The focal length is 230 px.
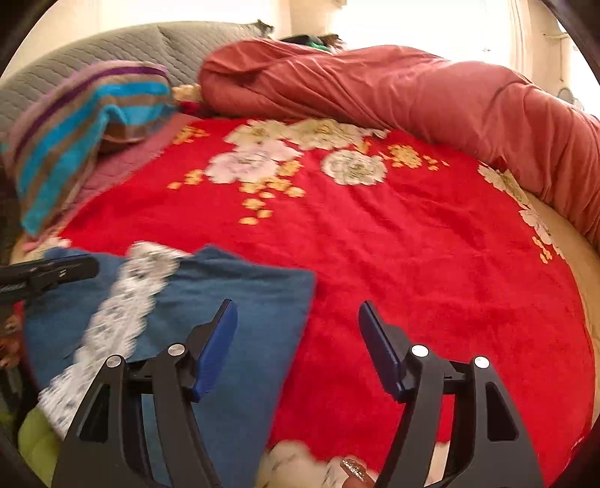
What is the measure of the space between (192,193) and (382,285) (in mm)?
279

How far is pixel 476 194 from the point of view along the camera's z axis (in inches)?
11.05

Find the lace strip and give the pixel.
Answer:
(124, 300)

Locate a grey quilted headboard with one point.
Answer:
(131, 49)

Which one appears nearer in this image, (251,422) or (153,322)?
(251,422)

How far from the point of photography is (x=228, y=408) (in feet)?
0.34

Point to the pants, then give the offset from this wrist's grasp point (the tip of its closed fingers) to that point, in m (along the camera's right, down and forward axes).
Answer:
(244, 300), offset (-0.037, 0.000, 0.022)

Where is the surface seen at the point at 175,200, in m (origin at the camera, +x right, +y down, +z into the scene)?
(-0.179, -0.068, 0.300)

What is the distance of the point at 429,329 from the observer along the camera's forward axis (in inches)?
5.95

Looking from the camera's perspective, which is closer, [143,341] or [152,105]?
[143,341]

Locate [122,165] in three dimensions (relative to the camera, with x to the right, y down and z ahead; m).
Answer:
(-0.457, -0.212, 0.446)

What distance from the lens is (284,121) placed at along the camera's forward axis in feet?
1.69

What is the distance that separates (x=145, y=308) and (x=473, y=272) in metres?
0.30

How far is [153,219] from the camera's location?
273mm

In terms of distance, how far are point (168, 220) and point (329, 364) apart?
0.26 metres

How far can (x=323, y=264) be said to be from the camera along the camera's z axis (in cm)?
20.7

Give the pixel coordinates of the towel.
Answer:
(75, 120)

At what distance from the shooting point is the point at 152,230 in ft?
0.84

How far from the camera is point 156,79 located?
0.46 meters

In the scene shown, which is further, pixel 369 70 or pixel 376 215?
pixel 369 70

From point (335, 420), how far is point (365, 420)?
0.74 inches
